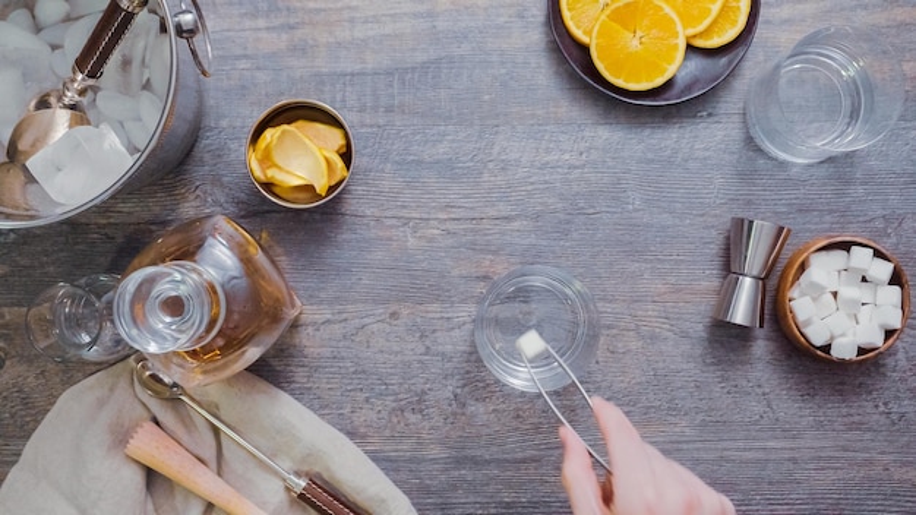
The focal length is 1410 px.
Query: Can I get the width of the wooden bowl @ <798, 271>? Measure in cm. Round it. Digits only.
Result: 10
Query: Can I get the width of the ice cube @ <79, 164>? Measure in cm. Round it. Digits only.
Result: 5
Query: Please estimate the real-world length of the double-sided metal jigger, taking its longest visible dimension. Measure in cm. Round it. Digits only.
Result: 8
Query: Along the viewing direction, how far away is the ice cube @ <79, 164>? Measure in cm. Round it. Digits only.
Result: 99
